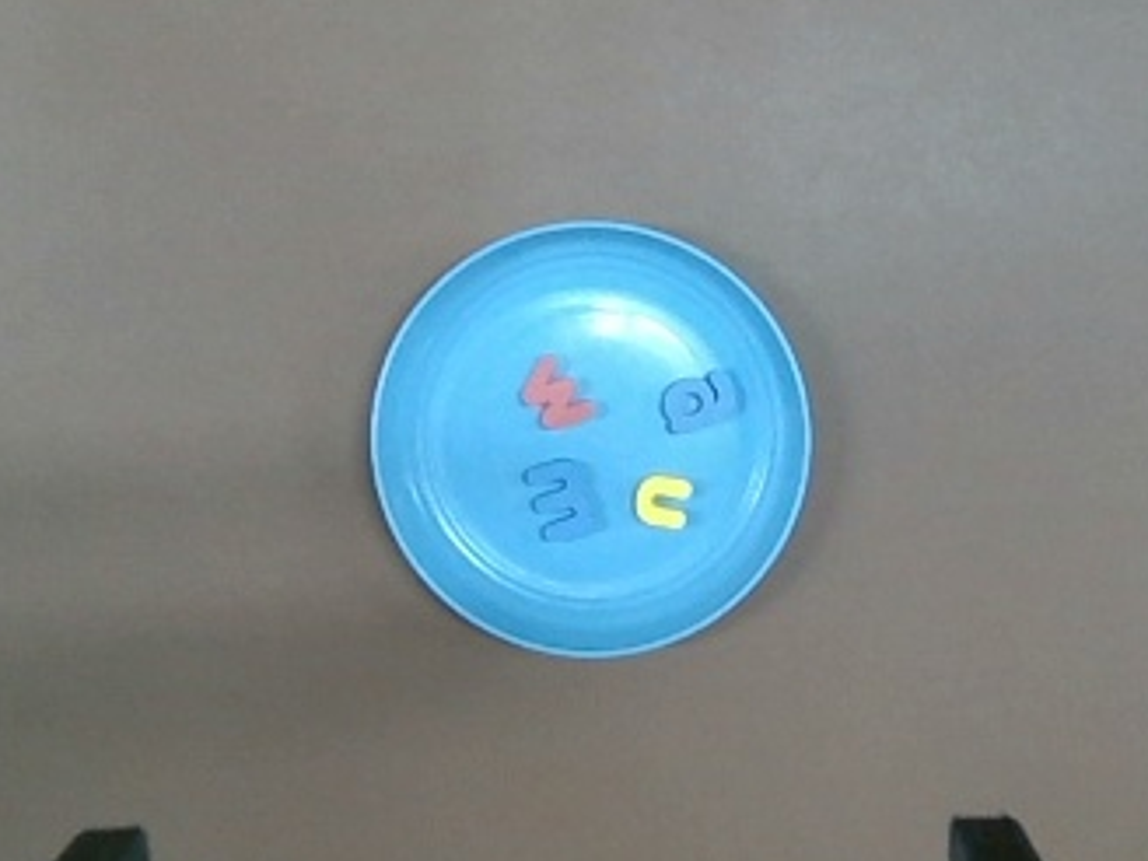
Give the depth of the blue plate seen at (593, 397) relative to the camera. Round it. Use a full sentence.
Along the camera's viewing axis, the blue plate seen at (593, 397) is 25 inches out.
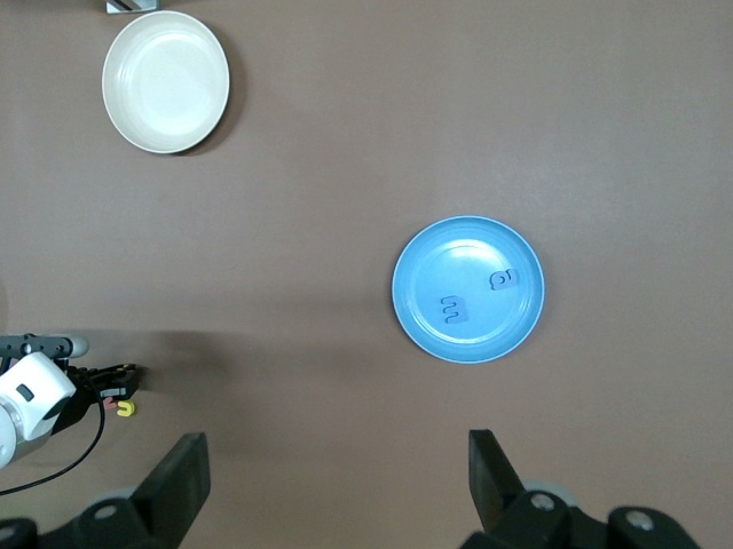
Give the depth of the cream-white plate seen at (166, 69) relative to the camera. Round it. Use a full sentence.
Along the camera's viewing axis, the cream-white plate seen at (166, 69) is 25 inches out.
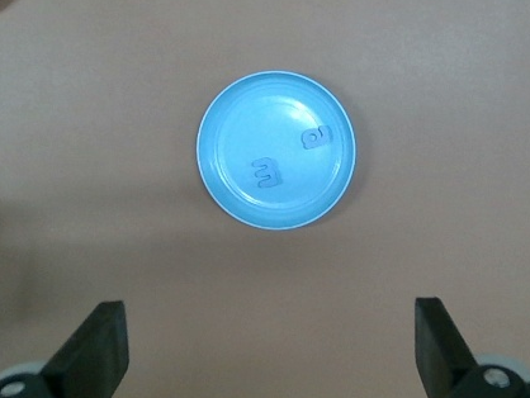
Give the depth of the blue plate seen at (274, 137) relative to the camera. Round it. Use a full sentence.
Along the camera's viewing axis, the blue plate seen at (274, 137) is 25 inches out.
